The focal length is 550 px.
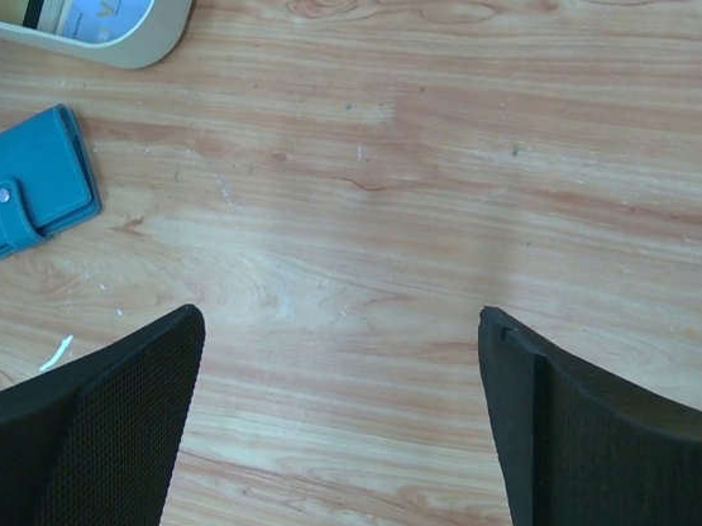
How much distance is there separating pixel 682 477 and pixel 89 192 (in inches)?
14.57

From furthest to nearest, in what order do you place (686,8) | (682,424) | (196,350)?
(686,8)
(196,350)
(682,424)

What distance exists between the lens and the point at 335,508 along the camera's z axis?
324mm

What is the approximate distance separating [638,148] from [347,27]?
18.7 cm

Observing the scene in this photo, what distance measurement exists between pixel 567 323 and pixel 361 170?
14.8 centimetres

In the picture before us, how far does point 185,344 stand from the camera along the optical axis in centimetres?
13.5

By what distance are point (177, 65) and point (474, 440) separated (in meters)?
0.30

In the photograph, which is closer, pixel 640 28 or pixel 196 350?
pixel 196 350

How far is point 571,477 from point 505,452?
3.9cm

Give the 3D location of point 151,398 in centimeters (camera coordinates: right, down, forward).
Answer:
(-4.1, 2.8, 11.4)

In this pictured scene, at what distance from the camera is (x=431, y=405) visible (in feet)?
1.03

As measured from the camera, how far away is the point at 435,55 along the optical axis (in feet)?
1.06

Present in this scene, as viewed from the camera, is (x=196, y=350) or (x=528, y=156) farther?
(x=528, y=156)

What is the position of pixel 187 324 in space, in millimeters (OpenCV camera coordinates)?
(-40, 15, 136)

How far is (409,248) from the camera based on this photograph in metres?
0.32

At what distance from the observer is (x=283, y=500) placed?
0.33m

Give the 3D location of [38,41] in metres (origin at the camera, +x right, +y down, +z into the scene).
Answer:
(-0.204, -0.145, 0.352)

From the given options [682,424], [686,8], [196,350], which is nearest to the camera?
[682,424]

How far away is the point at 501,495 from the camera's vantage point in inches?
11.96

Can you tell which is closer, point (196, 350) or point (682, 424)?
point (682, 424)

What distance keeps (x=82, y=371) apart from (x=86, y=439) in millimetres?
14

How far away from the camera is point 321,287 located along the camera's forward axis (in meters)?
0.33

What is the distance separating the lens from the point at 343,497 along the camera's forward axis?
323 mm
